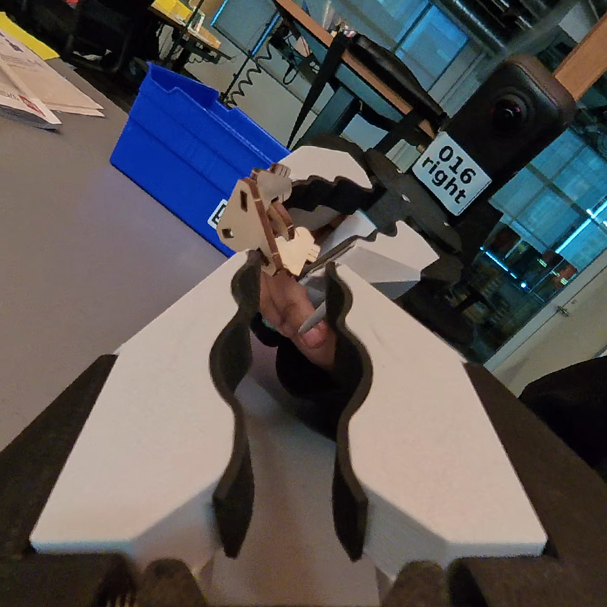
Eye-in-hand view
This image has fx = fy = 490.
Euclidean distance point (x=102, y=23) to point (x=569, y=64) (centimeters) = 229.7
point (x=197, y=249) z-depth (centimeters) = 47.4
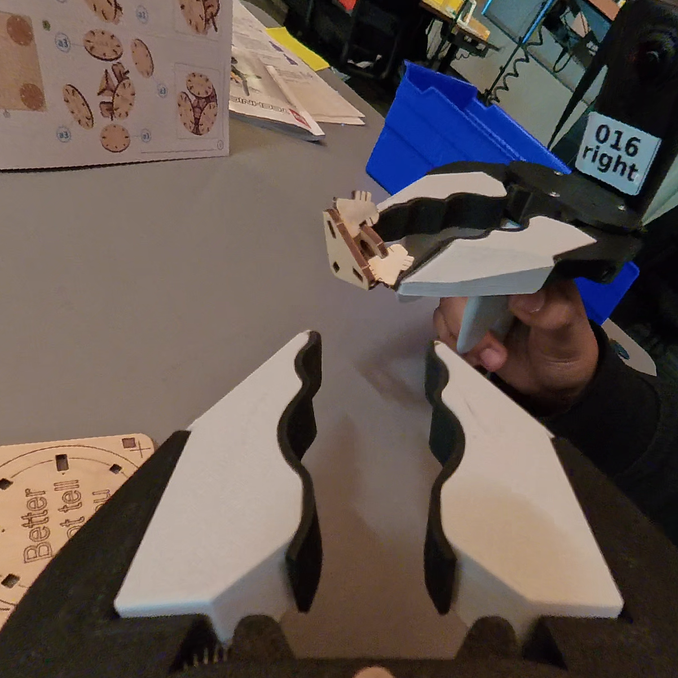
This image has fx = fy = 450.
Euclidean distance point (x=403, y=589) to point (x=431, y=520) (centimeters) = 13.7
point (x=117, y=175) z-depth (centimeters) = 29.2
